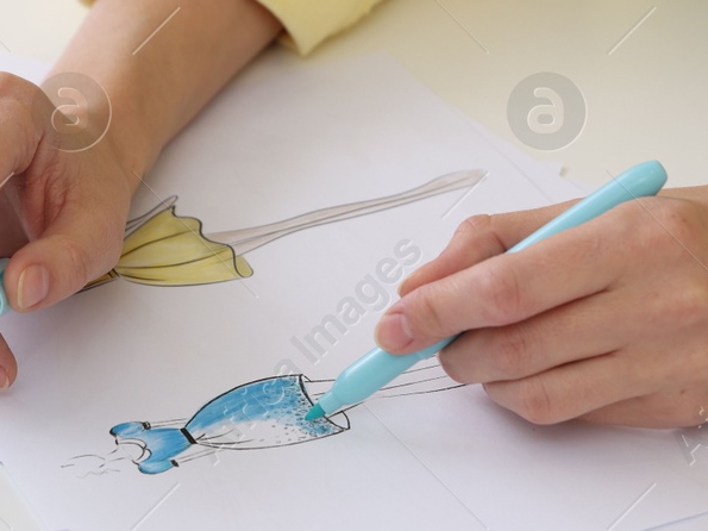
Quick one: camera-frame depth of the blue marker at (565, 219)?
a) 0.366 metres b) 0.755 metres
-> b) 0.755 metres
